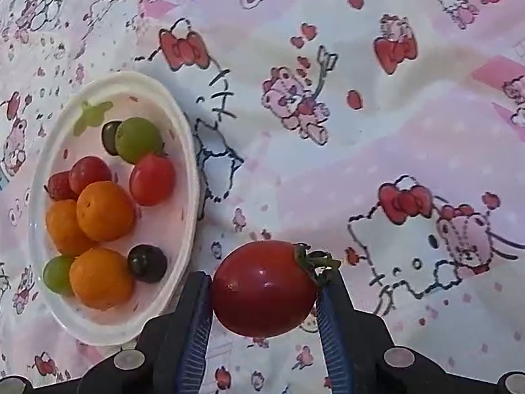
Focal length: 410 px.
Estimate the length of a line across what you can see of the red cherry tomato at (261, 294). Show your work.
True size ≈ 3.3 cm
Edges: (237, 334), (292, 243)
Size in pixels = √((292 - 237)² + (334 - 243)²) = 106 px
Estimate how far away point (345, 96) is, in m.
0.20
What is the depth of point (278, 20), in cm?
22.1
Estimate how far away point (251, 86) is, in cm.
23.3
